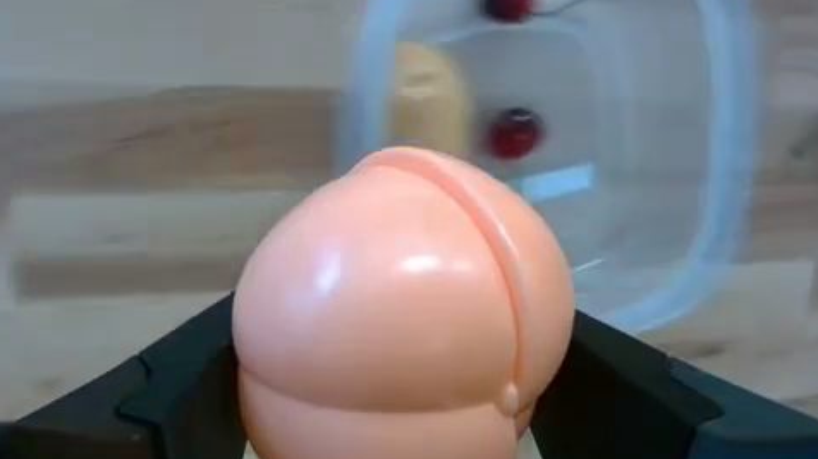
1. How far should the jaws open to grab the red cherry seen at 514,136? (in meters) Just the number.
0.023
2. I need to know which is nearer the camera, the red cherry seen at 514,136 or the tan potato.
tan potato
